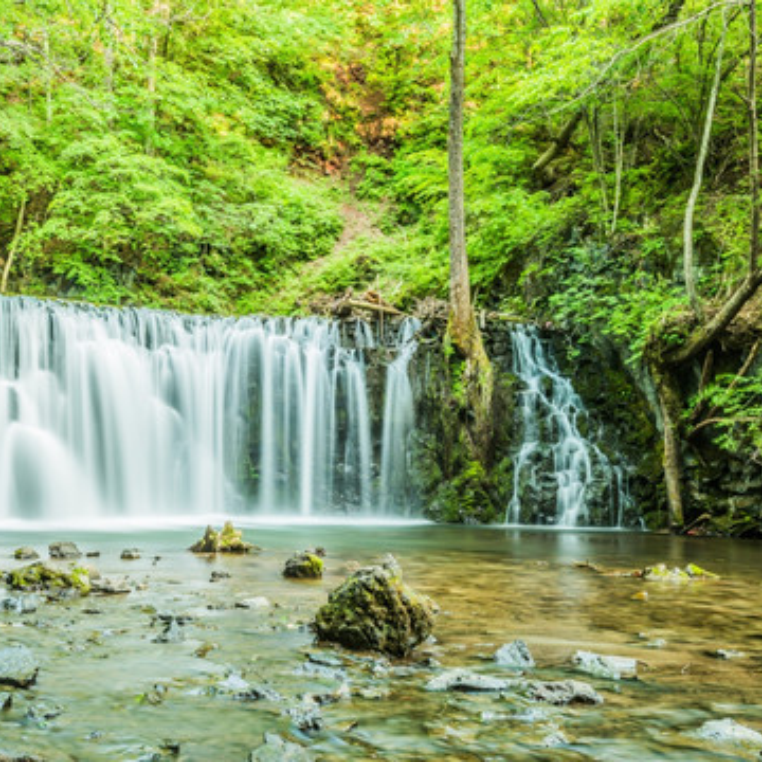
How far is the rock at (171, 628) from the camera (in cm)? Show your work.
Edge pixels: (153, 622), (192, 622)
Real span ≈ 21.9 cm
Apparent span = 192 − 153 = 39 px
Focal length ≈ 710 px
Distance from the camera = focal length × real span / apparent span = 710 × 21.9 / 39 = 398.7 cm
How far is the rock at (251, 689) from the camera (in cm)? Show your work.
Edge pixels: (219, 679), (277, 700)
Real span ≈ 26.3 cm
Apparent span = √((277 − 219)² + (700 − 679)²) = 62 px
Distance from the camera = focal length × real span / apparent span = 710 × 26.3 / 62 = 301.2 cm
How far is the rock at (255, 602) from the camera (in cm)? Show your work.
Edge pixels: (234, 603), (271, 603)
Real span ≈ 24.9 cm
Apparent span = 271 − 234 = 37 px
Distance from the camera = focal length × real span / apparent span = 710 × 24.9 / 37 = 477.8 cm
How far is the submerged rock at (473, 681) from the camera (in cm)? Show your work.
Edge pixels: (427, 681), (512, 683)
Real span ≈ 37.8 cm
Apparent span = √((512 − 427)² + (683 − 681)²) = 85 px
Distance from the camera = focal length × real span / apparent span = 710 × 37.8 / 85 = 315.7 cm
